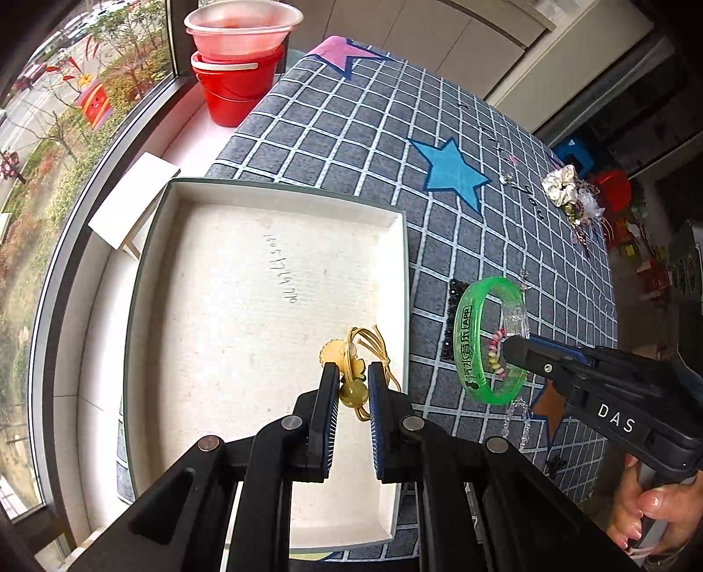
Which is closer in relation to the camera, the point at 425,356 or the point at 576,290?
the point at 425,356

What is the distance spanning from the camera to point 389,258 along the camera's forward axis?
0.804 feet

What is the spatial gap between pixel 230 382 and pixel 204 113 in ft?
4.032

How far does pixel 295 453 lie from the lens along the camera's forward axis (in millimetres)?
70

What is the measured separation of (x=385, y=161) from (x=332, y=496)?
1.143ft

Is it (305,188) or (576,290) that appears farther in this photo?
(576,290)

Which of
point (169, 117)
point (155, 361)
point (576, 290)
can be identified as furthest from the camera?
point (169, 117)

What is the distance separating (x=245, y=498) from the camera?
0.153ft

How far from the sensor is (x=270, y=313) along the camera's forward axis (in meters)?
0.210

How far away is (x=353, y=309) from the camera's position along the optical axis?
0.230 m

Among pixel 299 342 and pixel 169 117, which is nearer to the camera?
pixel 299 342

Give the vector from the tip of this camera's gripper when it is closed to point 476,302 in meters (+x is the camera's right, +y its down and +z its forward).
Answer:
(0.071, -0.033, 0.016)

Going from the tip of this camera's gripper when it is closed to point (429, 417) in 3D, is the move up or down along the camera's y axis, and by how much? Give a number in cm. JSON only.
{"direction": "down", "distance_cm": 7.5}

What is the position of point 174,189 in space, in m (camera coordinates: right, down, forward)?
(-0.156, -0.095, 0.182)

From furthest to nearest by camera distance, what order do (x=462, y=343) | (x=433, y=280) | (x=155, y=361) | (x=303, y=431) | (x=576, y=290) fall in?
(x=576, y=290)
(x=433, y=280)
(x=155, y=361)
(x=462, y=343)
(x=303, y=431)

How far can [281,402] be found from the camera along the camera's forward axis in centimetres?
19.7

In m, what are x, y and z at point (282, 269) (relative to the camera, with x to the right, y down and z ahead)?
(-0.060, -0.025, 0.220)

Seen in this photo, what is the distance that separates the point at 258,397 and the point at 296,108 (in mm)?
324

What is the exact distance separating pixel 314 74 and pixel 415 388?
43.2cm

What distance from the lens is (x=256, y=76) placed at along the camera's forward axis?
25.13 inches

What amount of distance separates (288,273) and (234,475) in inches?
6.92

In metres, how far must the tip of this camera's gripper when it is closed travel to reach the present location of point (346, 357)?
0.008

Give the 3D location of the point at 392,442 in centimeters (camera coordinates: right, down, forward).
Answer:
(1.2, 4.4, 7.5)

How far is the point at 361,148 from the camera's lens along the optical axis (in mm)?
280

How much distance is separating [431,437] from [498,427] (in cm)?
24.8

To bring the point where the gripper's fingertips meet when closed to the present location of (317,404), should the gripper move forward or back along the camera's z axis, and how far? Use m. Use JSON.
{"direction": "back", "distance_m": 0.043}

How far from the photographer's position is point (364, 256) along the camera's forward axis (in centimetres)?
24.5
